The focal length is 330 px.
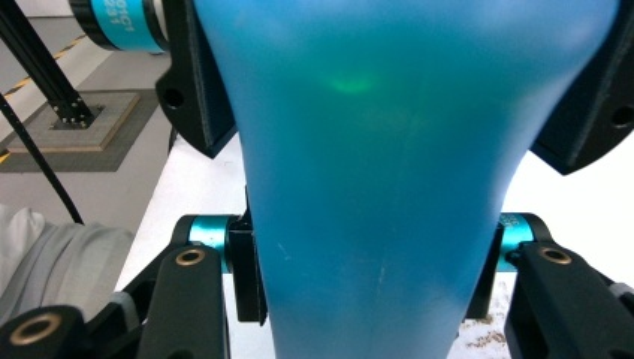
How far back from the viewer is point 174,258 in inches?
2.75

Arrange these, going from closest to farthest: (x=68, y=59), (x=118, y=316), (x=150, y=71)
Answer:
(x=118, y=316) < (x=150, y=71) < (x=68, y=59)

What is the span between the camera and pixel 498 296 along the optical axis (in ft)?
0.673

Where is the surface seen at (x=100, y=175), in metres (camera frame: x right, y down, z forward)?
(-0.857, -0.013, 1.283)

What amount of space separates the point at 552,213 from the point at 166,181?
32.1 cm

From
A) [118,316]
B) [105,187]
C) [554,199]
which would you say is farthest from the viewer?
[105,187]

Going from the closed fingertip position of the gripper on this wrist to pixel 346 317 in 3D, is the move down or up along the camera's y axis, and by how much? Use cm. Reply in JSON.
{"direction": "down", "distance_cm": 2.3}

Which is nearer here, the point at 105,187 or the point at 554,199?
the point at 554,199

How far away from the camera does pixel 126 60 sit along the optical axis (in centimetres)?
198.1

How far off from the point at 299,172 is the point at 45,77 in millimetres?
1649

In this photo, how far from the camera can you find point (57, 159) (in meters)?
1.360

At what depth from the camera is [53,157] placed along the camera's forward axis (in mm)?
1365

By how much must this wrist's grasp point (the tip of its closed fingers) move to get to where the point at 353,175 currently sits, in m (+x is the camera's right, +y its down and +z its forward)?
(-0.003, -0.007, -0.062)

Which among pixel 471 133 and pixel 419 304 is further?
pixel 419 304

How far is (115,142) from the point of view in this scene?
4.663 feet

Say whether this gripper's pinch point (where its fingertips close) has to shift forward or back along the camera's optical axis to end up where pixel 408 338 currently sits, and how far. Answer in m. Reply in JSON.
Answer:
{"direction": "back", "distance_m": 0.038}

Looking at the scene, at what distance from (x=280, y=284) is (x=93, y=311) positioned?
1.184 ft

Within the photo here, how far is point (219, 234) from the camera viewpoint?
3.30 inches

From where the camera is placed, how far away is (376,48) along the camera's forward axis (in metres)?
0.040

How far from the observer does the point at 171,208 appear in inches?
10.61

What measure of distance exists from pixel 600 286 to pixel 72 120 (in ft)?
5.923

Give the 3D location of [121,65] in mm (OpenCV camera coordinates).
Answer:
(-1171, -685, 1941)

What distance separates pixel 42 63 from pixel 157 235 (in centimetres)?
142.8

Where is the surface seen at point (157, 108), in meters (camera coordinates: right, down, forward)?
(-0.786, -0.349, 1.601)

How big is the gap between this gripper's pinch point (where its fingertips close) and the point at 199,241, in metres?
0.049

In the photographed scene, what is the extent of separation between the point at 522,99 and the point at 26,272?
1.504 ft

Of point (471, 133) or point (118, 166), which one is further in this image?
point (118, 166)
